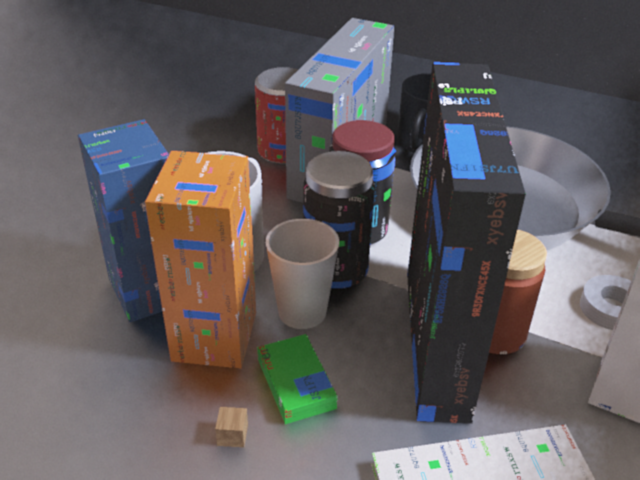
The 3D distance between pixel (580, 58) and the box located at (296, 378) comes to 76 cm.
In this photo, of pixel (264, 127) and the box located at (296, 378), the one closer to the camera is the box located at (296, 378).
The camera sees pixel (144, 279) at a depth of 74 cm.
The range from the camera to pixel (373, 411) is 68 cm.
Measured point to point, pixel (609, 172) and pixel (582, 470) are 51 cm apart.
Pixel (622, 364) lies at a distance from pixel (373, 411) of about 22 cm.
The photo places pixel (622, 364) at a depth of 65 cm.
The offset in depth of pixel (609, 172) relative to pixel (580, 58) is -16 cm.
